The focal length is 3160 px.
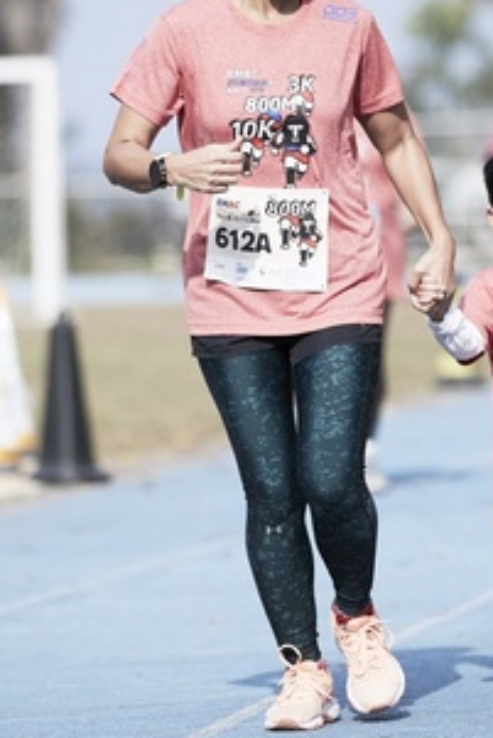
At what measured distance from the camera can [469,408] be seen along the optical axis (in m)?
22.5

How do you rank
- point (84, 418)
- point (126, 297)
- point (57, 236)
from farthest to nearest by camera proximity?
point (126, 297) → point (57, 236) → point (84, 418)

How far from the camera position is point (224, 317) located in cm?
766

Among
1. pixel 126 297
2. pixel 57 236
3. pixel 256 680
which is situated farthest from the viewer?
pixel 126 297

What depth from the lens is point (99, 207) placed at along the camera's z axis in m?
57.7

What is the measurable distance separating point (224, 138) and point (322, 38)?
0.34 metres

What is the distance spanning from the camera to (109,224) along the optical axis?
57707mm

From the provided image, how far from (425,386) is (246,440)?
57.5ft

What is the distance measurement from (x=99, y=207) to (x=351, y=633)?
50.0m

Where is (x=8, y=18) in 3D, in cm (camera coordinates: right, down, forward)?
(-481, -709, 6395)

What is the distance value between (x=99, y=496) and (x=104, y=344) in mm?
17451

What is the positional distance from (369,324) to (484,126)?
57.4 m

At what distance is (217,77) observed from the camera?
7543 millimetres

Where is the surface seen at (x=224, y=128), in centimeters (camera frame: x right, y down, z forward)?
(-5, -57, 754)

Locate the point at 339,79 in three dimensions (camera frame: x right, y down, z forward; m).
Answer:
(0.22, -0.69, 7.58)

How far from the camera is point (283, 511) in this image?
779 centimetres

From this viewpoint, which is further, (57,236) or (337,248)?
(57,236)

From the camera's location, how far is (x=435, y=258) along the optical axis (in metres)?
7.47

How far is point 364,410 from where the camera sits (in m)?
7.69

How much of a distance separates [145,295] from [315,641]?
140 feet

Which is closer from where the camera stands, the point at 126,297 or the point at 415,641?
the point at 415,641

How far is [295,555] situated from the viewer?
25.6 feet

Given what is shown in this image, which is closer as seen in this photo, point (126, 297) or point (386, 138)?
point (386, 138)
